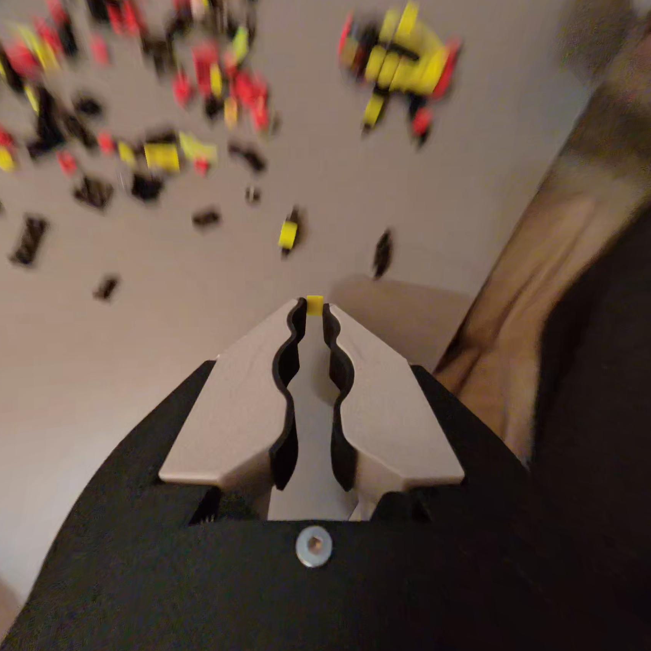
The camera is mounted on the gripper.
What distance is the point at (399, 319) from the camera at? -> Maybe 184 mm.
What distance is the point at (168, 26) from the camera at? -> Maybe 181 mm.
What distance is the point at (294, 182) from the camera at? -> Maybe 186 mm.
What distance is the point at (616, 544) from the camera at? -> Maybe 142 mm.
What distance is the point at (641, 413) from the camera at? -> Maybe 150 mm.
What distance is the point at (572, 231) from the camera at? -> Maybe 225 mm.
